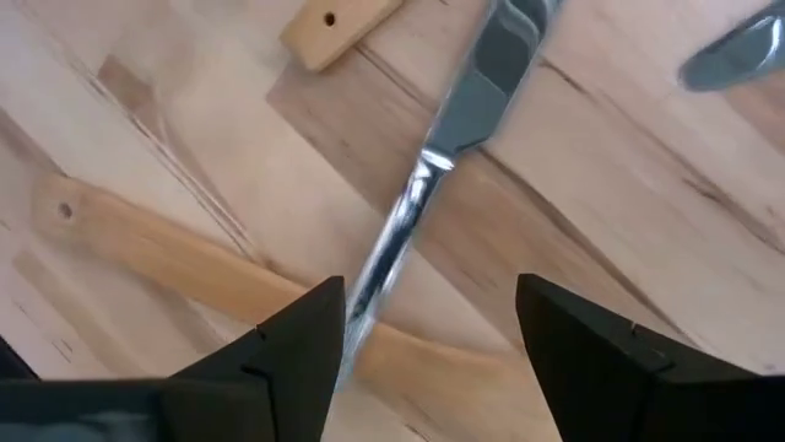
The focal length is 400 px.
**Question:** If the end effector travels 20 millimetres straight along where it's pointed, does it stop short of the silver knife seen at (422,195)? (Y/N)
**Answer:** Y

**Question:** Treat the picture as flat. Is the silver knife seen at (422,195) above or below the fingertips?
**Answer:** above

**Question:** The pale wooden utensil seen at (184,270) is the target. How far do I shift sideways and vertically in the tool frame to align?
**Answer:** left by 101 millimetres, then down by 22 millimetres

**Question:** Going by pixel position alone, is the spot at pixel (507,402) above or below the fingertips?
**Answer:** below

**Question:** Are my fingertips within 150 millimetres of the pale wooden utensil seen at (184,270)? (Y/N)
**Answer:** Y

